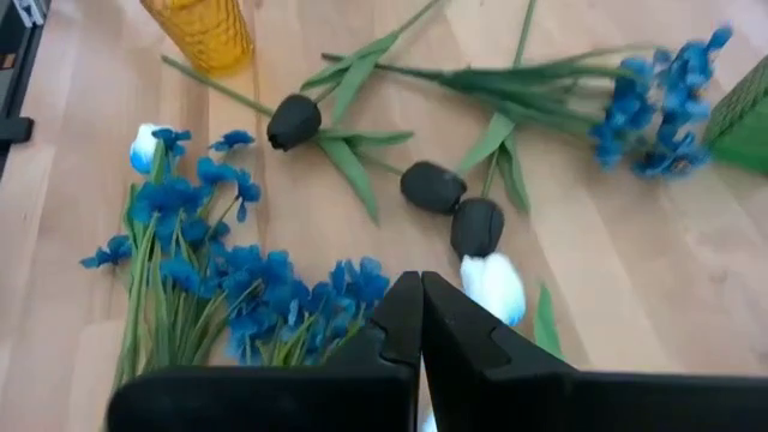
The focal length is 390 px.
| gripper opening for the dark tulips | 1.3 in. |
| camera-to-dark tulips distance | 9.8 in. |
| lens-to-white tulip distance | 9.0 in. |
